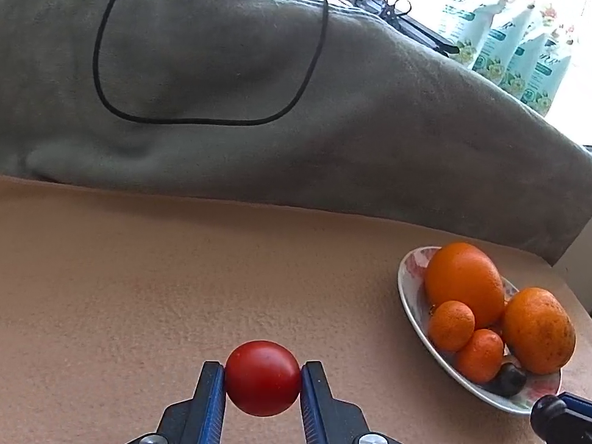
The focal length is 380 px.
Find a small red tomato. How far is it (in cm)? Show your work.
Pixel: (261, 370)
Edge pixels: (224, 378), (300, 378)
Size in pixels = 300 - 224 = 76 px
Physical size ≈ 2.4 cm
Distance from the camera = focal length · physical size / size in pixels = 380 · 2.4 / 76 = 12.0 cm
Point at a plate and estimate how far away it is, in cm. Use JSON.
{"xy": [414, 265], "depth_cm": 30.0}
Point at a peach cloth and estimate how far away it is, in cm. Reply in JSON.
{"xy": [0, 323], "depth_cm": 18.6}
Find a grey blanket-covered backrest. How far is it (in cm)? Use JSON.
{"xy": [393, 130], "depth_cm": 28.5}
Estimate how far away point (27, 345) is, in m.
0.183
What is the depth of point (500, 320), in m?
0.260
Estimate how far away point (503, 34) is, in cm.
39.3
